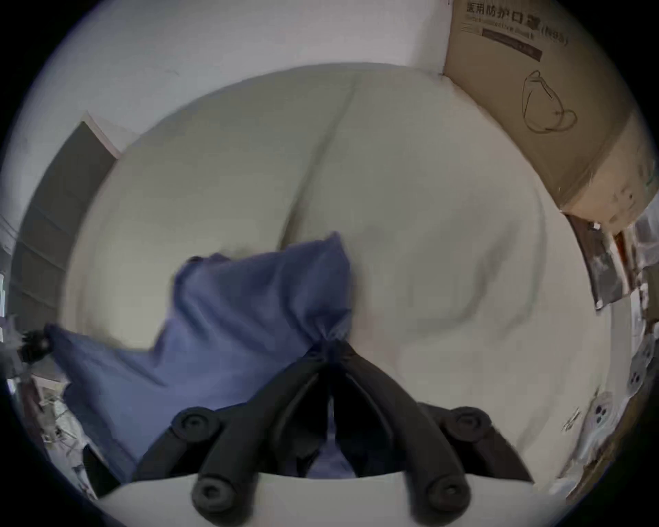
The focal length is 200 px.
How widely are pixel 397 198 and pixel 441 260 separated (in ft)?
0.232

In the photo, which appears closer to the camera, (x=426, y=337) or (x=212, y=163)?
(x=426, y=337)

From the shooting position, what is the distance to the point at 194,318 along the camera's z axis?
142mm

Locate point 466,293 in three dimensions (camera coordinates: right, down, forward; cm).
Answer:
(11.3, 2.4, 13.4)

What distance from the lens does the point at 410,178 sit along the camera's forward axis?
179 millimetres

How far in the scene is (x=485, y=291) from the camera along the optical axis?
0.132m

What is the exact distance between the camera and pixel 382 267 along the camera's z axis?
0.147 m

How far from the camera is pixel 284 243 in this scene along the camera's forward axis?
0.528 ft

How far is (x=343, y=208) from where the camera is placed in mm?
169

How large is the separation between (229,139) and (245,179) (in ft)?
0.406

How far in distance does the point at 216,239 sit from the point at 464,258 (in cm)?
23.0

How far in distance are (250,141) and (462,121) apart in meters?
0.364

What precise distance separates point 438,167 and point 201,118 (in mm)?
497

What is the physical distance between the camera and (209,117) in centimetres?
29.7

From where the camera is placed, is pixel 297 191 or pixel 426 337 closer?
pixel 426 337

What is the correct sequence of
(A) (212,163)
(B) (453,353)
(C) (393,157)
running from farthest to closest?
(A) (212,163) → (C) (393,157) → (B) (453,353)

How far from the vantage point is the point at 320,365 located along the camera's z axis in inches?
3.26

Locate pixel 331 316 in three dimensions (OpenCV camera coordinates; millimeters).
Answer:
(2, 37, 134)

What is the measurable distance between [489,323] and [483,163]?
21.7 cm

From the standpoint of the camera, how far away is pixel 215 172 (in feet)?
0.684

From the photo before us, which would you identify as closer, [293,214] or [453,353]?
[453,353]

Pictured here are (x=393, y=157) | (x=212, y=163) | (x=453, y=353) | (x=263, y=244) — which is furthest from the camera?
(x=212, y=163)

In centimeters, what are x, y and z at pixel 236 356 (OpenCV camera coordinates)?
(-7.2, 7.2, 12.9)
